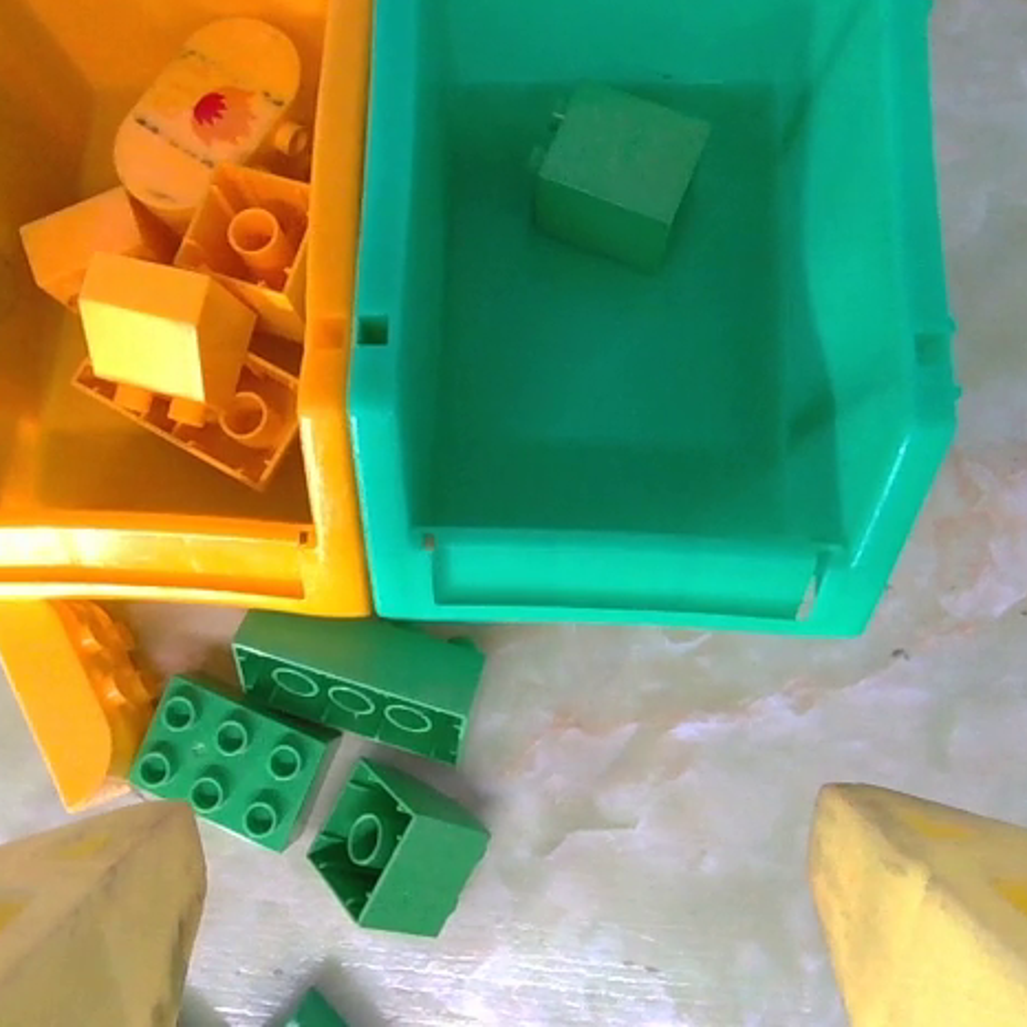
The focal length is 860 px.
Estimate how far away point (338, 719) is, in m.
0.24
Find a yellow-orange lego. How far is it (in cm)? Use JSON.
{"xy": [166, 331], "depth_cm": 20.6}
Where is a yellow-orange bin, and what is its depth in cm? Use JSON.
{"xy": [1, 481], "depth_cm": 24.1}
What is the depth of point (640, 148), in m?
0.23
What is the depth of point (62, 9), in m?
0.24
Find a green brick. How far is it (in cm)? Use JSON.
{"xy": [245, 763], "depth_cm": 23.1}
